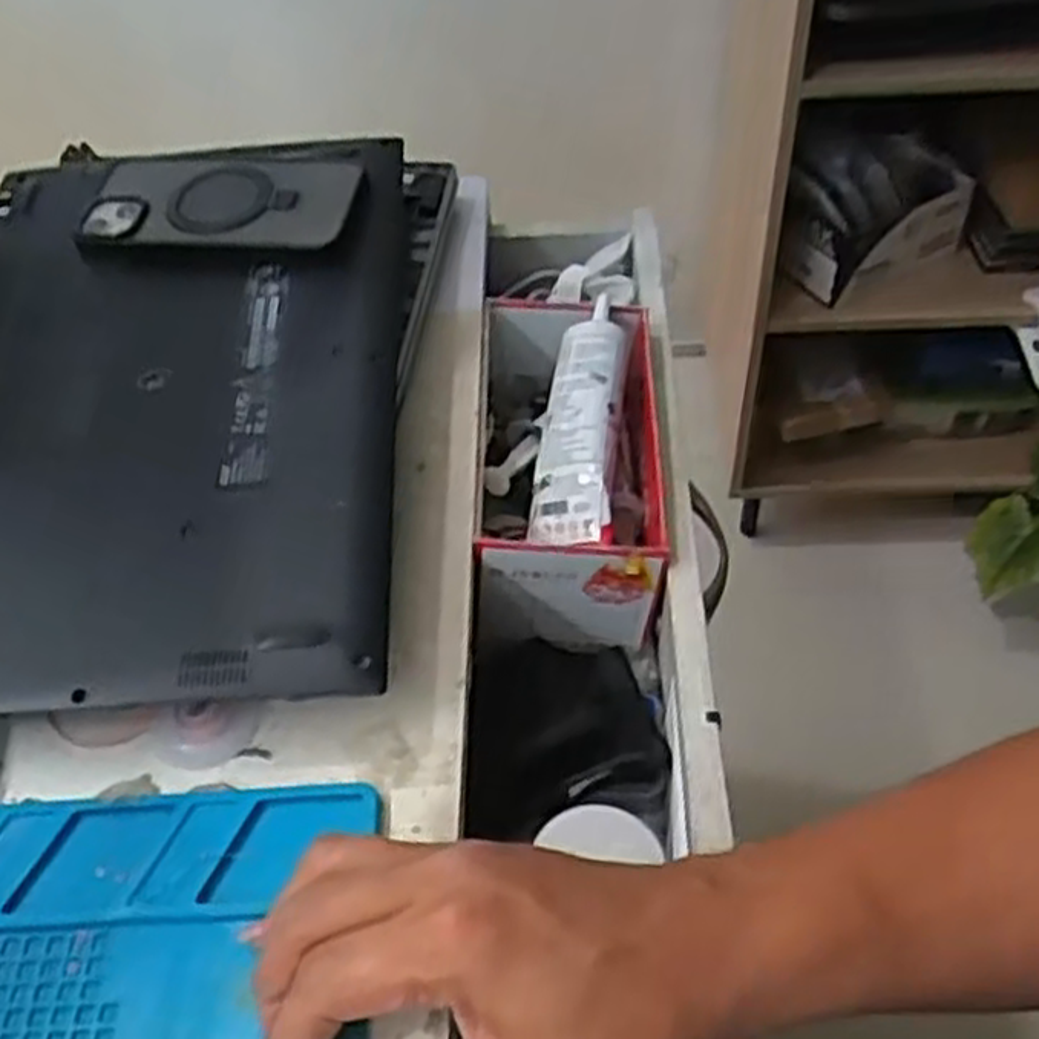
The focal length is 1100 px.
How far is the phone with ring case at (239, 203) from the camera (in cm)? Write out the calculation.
Endpoints: (94, 200), (351, 209)
Real span ≈ 13.8 cm
Span in the image = √((351 - 94)² + (209 - 200)²) = 257 px
Depth = focal length · real span / span in the image = 1100 · 13.8 / 257 = 59.1 cm
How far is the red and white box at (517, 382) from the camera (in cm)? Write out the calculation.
Endpoints: (582, 307), (567, 646)
Real span ≈ 18.2 cm
Span in the image = √((582 - 567)² + (646 - 307)²) = 339 px
Depth = focal length · real span / span in the image = 1100 · 18.2 / 339 = 59.1 cm
